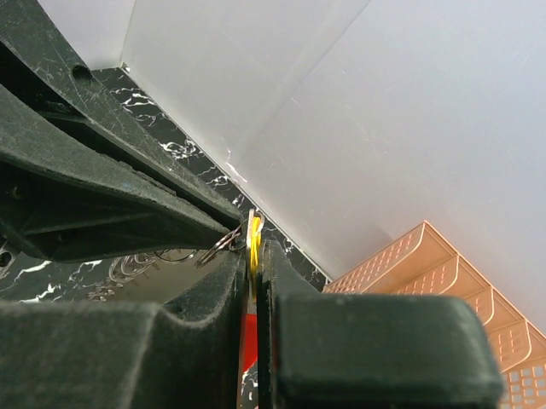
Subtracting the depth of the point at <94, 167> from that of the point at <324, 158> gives 581mm.
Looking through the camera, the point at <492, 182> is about 563mm away.
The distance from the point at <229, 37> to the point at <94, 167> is 658mm.
